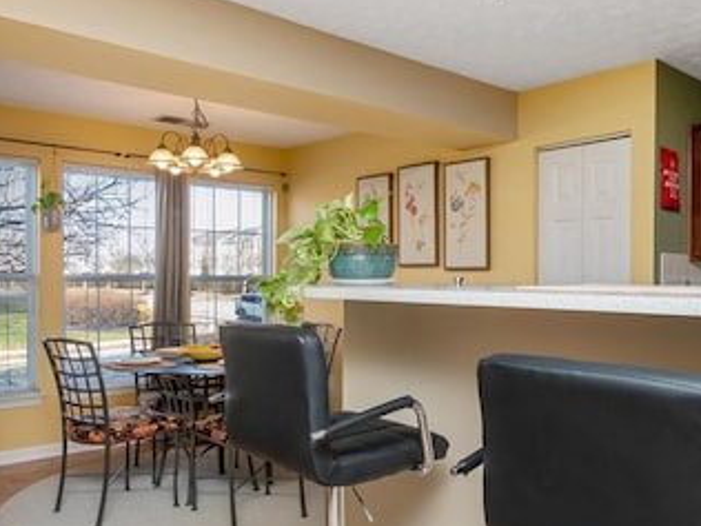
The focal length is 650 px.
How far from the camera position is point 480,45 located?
10.9 ft

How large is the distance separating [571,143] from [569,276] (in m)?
0.80

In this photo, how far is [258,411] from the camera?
163 centimetres

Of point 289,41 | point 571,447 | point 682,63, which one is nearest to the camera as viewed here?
point 571,447

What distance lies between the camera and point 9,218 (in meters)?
4.85

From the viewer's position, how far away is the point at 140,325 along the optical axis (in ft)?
17.2

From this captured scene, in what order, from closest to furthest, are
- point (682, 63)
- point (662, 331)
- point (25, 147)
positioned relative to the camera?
point (662, 331) → point (682, 63) → point (25, 147)

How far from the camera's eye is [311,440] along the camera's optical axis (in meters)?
1.49

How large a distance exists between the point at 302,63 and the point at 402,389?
5.66 ft

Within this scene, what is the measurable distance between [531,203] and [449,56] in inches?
45.3

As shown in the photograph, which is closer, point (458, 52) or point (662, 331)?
point (662, 331)

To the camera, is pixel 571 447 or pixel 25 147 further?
pixel 25 147

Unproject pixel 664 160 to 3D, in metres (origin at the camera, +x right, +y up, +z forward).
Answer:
(1.72, 0.56, 3.59)

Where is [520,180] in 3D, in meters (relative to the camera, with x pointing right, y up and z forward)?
(1.09, 0.52, 4.21)

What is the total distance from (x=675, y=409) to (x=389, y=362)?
134 centimetres

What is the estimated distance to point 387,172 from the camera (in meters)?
5.28

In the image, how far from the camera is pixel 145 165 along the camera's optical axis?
5382mm

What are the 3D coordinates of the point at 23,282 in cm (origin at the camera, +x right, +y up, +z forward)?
(-244, -15, 486)

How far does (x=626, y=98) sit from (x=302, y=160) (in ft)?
10.5

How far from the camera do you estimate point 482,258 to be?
445cm

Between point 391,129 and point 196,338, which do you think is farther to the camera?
point 196,338

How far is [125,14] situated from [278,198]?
3.76 m

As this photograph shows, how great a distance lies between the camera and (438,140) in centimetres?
423
